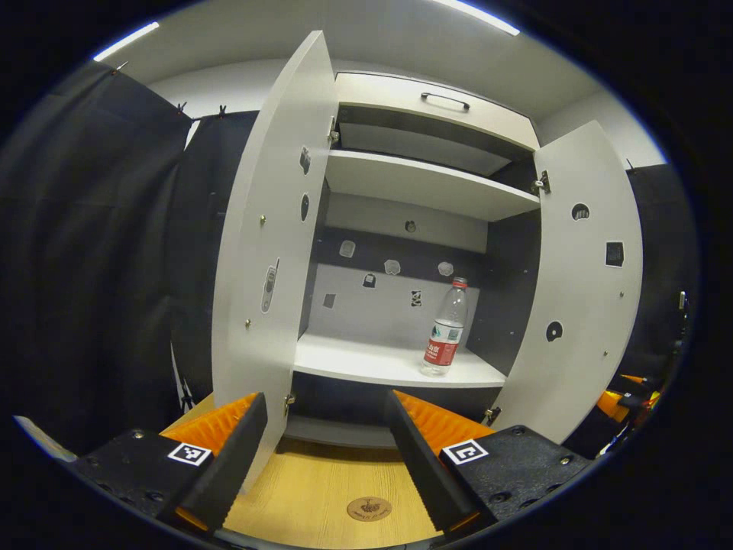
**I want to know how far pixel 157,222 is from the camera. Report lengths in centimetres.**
69.7 cm

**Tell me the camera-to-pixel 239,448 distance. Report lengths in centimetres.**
7.4 cm

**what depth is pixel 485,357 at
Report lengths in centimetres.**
57.6 cm

